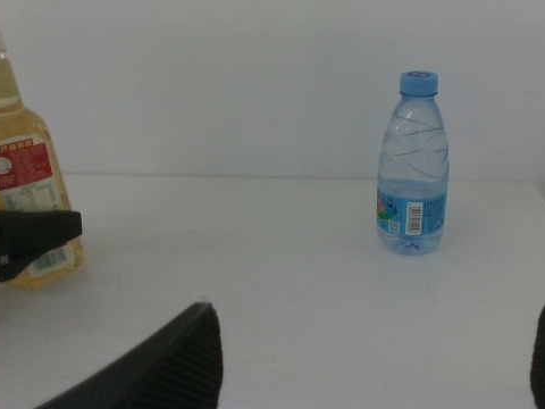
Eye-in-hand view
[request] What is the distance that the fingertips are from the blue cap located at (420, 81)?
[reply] Something like 33.8 cm.
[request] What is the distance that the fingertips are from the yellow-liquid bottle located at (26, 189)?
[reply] Something like 38.2 cm.
